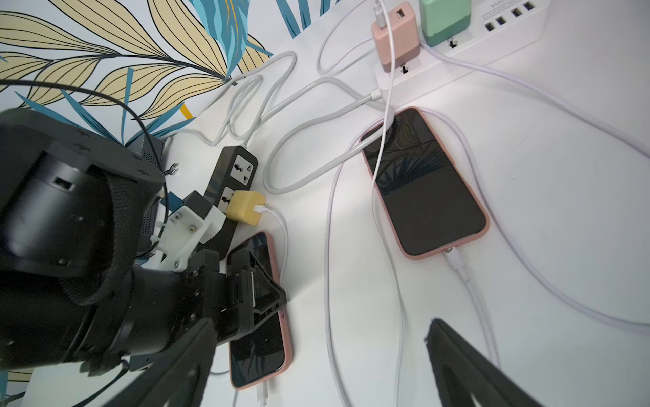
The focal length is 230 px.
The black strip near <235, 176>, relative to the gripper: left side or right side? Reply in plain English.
Aligning the TCP with the black strip near <235, 176> requires a shift to the left.
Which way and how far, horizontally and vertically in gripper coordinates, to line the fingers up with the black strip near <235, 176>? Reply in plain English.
The sideways and vertical offset from the gripper's axis to the black strip near <235, 176> is 12.6 centimetres left and 3.3 centimetres down.
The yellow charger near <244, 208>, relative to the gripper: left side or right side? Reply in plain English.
Aligning the TCP with the yellow charger near <244, 208> requires a shift to the left.
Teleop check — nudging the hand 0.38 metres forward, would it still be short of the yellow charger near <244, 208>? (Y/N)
N
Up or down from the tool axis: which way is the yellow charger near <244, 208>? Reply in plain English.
In the gripper's frame, the vertical direction toward the yellow charger near <244, 208> is down.
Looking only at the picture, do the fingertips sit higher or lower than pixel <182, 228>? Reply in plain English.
The fingertips are lower in the picture.
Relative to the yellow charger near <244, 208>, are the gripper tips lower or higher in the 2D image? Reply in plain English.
The gripper tips are lower in the 2D image.
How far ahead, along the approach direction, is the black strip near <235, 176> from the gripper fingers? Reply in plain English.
The forward offset of the black strip near <235, 176> from the gripper's fingertips along the gripper's axis is 25.2 centimetres.
